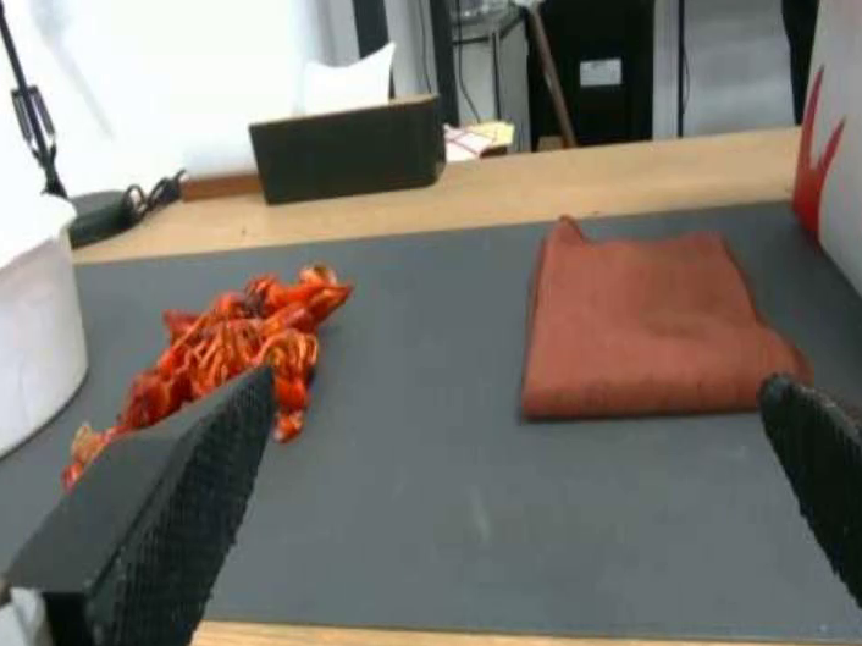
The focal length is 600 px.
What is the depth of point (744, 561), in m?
0.240
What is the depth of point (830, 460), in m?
0.101
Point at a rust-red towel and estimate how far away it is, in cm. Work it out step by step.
Pixel: (644, 329)
Edge pixels: (529, 318), (761, 318)
Size in pixels = 761 − 529 = 232 px
True size ≈ 14.0 cm
Depth = focal length × true size / size in pixels = 600 × 14.0 / 232 = 36.2 cm
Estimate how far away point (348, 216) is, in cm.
69.4
